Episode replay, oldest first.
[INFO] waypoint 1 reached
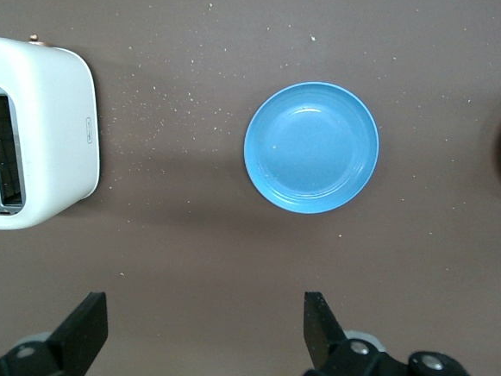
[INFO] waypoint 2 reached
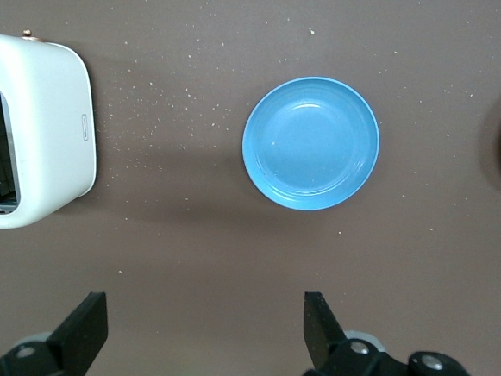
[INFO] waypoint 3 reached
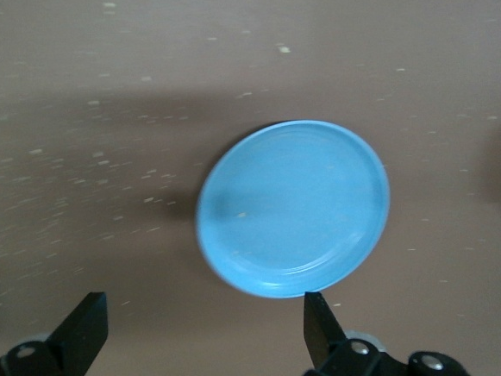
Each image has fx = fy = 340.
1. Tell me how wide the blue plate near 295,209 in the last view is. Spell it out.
Twenty centimetres
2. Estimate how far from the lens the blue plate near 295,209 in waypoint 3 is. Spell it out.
Thirty-six centimetres
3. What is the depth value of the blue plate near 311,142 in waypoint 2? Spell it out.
Fifty centimetres
